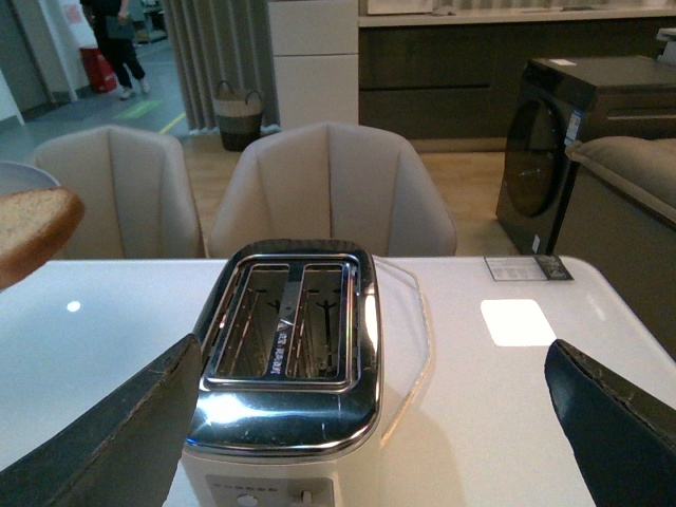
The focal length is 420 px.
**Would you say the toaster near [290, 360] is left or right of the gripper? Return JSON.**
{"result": "left"}

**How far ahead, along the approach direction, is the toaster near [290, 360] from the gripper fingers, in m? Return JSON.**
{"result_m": 0.167}

